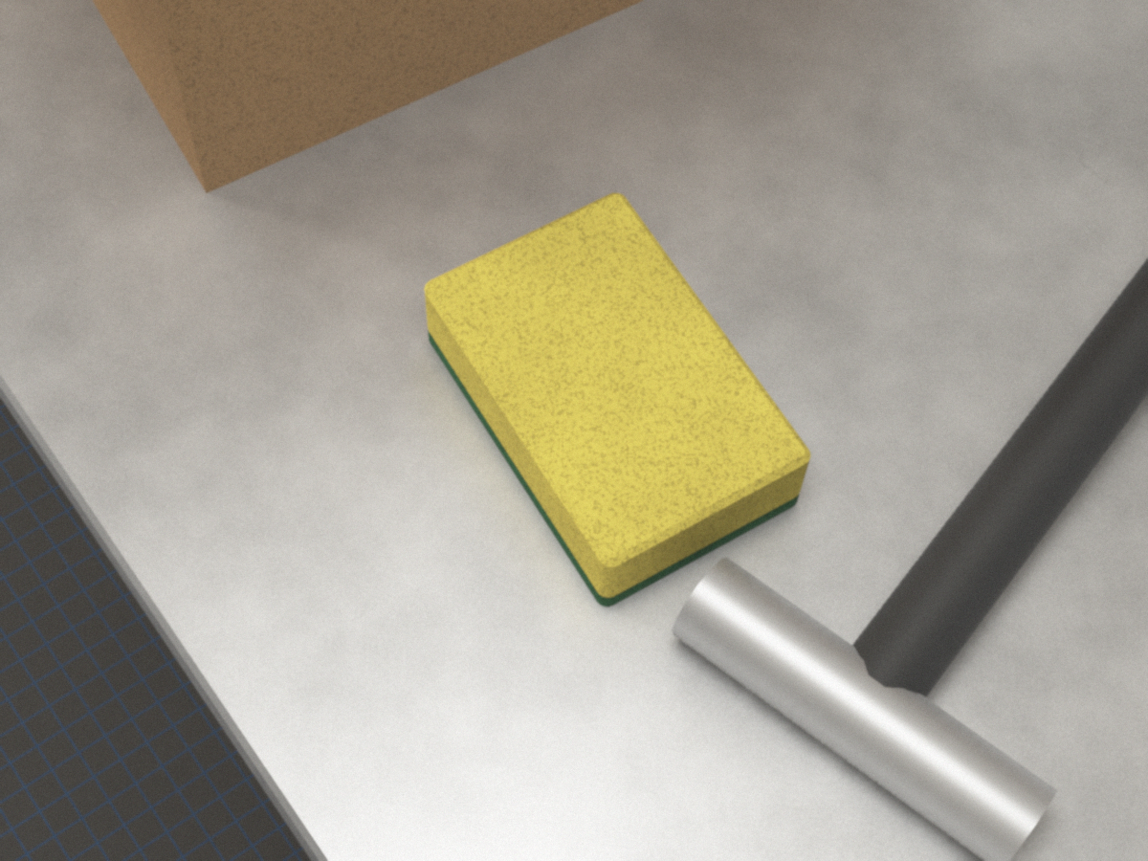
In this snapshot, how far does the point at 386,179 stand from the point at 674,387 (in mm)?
135

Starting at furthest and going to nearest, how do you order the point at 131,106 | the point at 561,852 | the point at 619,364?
1. the point at 131,106
2. the point at 619,364
3. the point at 561,852

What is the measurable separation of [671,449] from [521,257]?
7.8cm

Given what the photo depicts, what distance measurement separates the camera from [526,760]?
52.8cm

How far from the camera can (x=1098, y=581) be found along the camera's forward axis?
55.8 centimetres

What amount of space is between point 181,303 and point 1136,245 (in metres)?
0.308

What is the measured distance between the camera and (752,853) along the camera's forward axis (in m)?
0.517

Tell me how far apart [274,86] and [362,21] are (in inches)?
1.35

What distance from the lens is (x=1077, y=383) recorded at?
56.1 cm

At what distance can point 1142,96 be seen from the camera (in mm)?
643

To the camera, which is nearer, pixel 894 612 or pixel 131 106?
pixel 894 612

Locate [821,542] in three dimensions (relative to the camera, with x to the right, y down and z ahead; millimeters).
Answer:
(74, 33, 562)

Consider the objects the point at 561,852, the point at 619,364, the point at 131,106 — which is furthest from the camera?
the point at 131,106

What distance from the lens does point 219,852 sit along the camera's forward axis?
1.217 meters

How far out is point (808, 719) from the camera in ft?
1.698

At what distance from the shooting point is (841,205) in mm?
618

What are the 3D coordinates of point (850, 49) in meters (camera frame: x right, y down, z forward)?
(0.095, -0.131, 0.649)

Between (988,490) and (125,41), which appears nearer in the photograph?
(988,490)

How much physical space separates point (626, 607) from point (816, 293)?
125 mm

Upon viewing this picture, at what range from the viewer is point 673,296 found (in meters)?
0.563

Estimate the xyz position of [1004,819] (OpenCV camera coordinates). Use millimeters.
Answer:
(113, 103, 498)

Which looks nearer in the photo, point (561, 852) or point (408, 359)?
point (561, 852)

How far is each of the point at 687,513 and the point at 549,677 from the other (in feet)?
0.204
